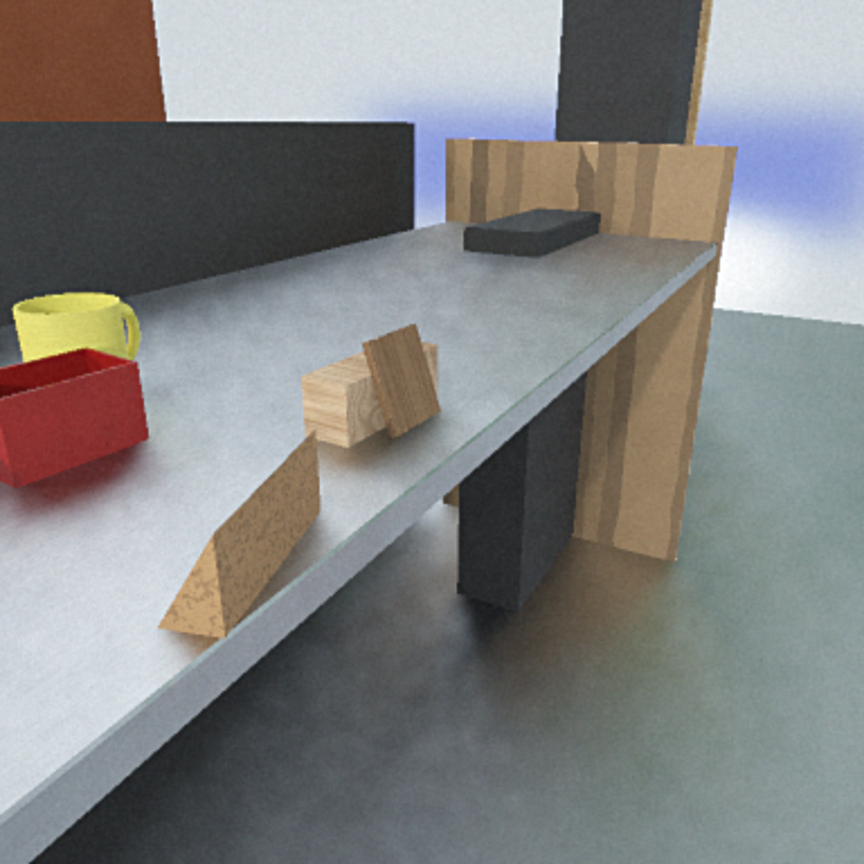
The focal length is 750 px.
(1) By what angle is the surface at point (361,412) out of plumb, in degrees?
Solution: 0 deg
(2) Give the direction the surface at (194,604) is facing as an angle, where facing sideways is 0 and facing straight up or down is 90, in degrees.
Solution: 0 deg
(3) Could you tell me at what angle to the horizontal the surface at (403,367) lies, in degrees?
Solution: 71 deg
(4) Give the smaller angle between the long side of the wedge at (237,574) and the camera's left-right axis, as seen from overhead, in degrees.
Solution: 77 deg
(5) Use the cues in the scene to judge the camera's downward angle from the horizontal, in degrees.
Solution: 23 deg
